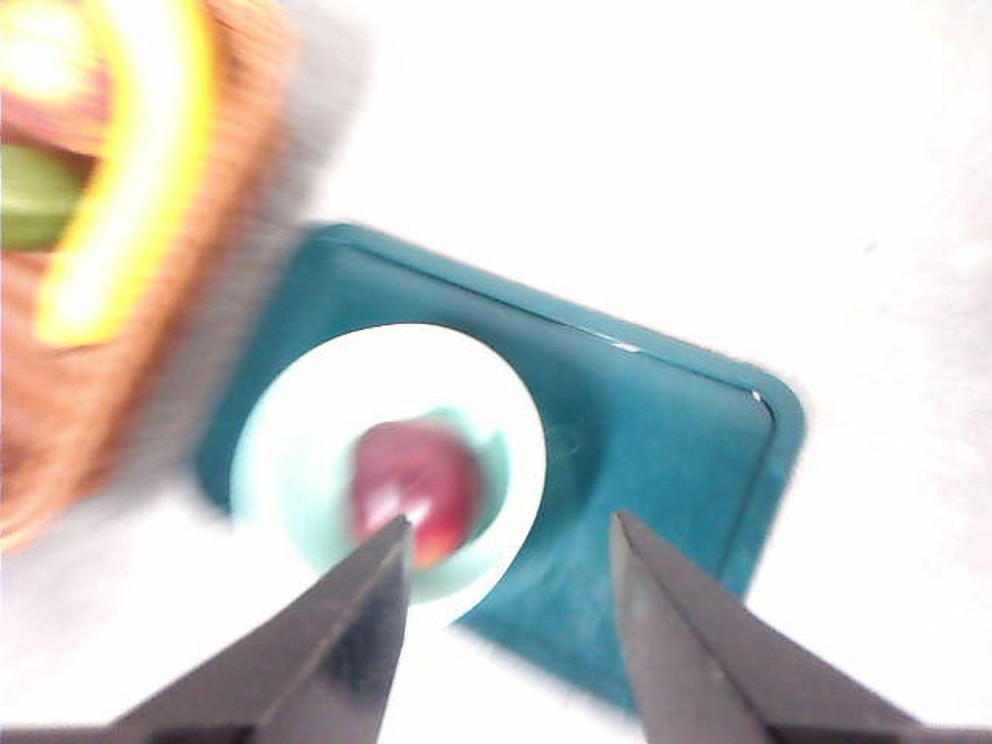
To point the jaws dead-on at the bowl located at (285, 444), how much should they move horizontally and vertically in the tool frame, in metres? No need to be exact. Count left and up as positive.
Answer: 0.09, -0.06
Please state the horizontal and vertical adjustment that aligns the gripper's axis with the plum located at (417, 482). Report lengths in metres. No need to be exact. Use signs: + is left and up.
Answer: 0.04, -0.07
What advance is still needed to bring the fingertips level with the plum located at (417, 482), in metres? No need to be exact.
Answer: 0.13
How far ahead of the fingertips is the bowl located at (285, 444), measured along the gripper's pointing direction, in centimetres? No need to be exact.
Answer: 16
